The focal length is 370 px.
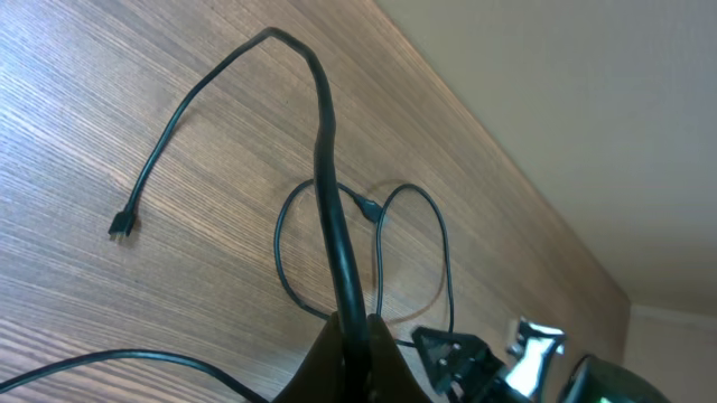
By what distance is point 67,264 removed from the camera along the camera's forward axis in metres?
0.291

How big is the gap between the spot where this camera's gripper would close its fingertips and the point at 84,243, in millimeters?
304

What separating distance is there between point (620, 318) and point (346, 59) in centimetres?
93.2

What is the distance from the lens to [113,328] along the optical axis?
0.306 meters

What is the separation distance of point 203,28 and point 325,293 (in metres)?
0.312

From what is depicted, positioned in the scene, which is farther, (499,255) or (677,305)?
(677,305)

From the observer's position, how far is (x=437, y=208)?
544 mm

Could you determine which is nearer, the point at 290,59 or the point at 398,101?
the point at 290,59

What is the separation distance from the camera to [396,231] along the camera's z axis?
0.495 metres

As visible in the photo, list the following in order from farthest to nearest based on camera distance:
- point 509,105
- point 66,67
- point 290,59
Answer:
point 509,105
point 290,59
point 66,67

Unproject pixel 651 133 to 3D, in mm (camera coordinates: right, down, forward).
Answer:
(401, -94, 493)

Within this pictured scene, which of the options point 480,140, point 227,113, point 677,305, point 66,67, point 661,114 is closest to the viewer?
point 66,67

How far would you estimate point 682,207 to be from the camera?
0.586m

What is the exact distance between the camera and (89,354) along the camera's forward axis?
0.972 feet

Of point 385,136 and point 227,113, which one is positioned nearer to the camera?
point 227,113

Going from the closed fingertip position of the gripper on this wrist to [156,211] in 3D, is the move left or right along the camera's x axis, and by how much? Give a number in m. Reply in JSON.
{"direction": "left", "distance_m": 0.185}

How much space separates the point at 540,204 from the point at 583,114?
24.0cm

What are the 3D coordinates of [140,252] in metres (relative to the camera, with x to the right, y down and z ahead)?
(-0.195, 0.045, 0.321)

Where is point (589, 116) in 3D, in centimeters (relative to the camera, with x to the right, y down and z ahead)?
(32.9, -12.2, 51.3)

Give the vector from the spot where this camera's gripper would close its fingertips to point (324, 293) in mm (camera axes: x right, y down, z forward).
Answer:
(-40, 73, 331)

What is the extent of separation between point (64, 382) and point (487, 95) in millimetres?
600

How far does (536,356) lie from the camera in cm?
36.7

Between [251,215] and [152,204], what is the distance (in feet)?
0.302

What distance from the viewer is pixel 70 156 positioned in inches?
11.65

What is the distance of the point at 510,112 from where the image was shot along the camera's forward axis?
0.571 meters

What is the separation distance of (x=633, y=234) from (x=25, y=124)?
90.9 cm

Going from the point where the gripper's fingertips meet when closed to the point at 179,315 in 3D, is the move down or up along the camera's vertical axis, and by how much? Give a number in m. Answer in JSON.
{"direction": "down", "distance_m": 0.071}
